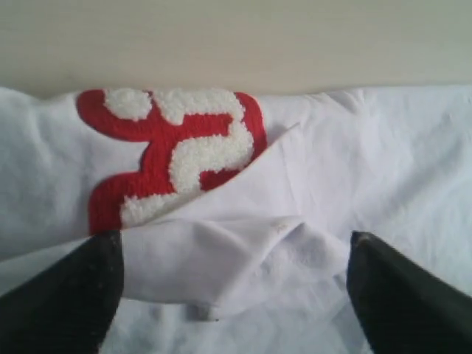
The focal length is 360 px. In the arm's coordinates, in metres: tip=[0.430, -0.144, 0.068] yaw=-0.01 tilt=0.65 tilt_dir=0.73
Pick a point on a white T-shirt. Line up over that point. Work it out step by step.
White T-shirt: pixel (243, 257)
Going straight down, the gripper lands at: (191, 240)
Error right in the picture ≈ 0.023 m
Error up in the picture ≈ -0.009 m
Picture right, in the arm's axes = (cos(yaw), sin(yaw)) = (cos(-0.01), sin(-0.01)) = (1.000, -0.010)
Picture up, in the arm's axes = (-sin(yaw), cos(yaw)) = (0.010, 1.000)
Move = error right × picture right + error up × picture up = 0.023 × (1.000, -0.010) + (-0.009) × (0.010, 1.000) = (0.023, -0.009) m
Target = tip + move = (0.430, -0.144) + (0.023, -0.009) = (0.453, -0.153) m
Length of the move = √(0.023² + (-0.009)²) = 0.025 m
Lined up before the move (within 0.02 m)? 0.025 ≥ 0.02, so no
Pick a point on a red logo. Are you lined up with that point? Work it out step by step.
Red logo: pixel (173, 150)
Going straight down, the gripper lands at: (191, 240)
Error right in the picture ≈ -0.007 m
Error up in the picture ≈ 0.039 m
Picture right, in the arm's axes = (cos(yaw), sin(yaw)) = (cos(-0.01), sin(-0.01)) = (1.000, -0.010)
Picture up, in the arm's axes = (-sin(yaw), cos(yaw)) = (0.010, 1.000)
Move = error right × picture right + error up × picture up = -0.007 × (1.000, -0.010) + 0.039 × (0.010, 1.000) = (-0.007, 0.039) m
Target = tip + move = (0.430, -0.144) + (-0.007, 0.039) = (0.423, -0.105) m
Length of the move = √((-0.007)² + 0.039²) = 0.040 m
Lined up (within 0.02 m)? 0.040 ≥ 0.02, so no
